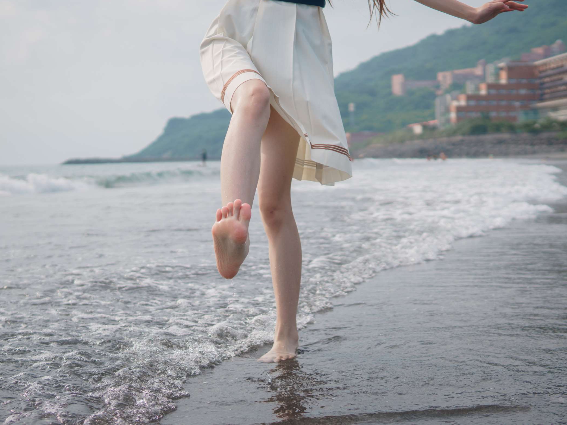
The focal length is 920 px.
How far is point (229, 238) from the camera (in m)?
2.225
